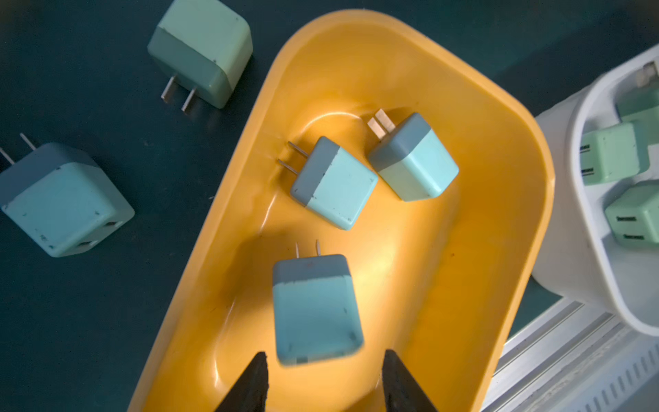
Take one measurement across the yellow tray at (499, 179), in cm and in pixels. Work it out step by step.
Physical size ≈ 15.7 cm
Opposite edges: (215, 195), (513, 319)
Size in the image = √((513 - 215)² + (319 - 195)²) = 323 px
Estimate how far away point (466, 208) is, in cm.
16.7
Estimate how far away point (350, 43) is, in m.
0.110
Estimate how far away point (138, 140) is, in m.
0.147
